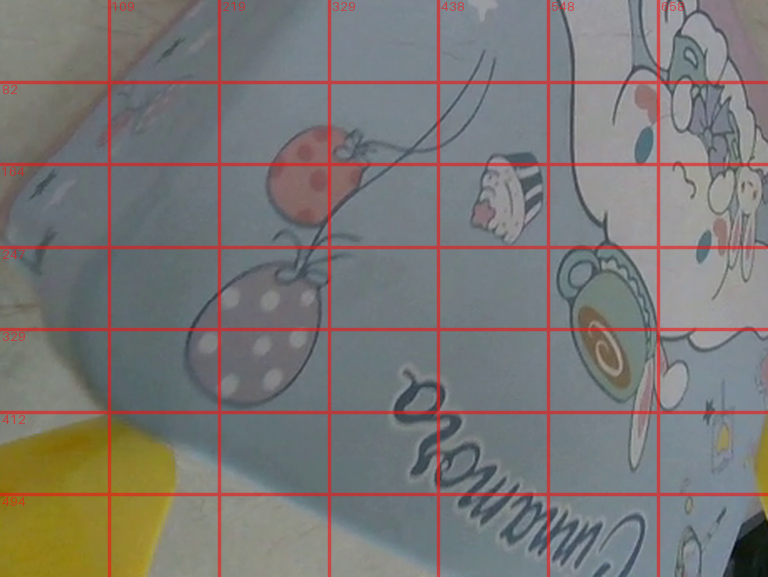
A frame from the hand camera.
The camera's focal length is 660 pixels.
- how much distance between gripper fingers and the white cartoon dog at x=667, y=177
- Looks like 7.0 cm.
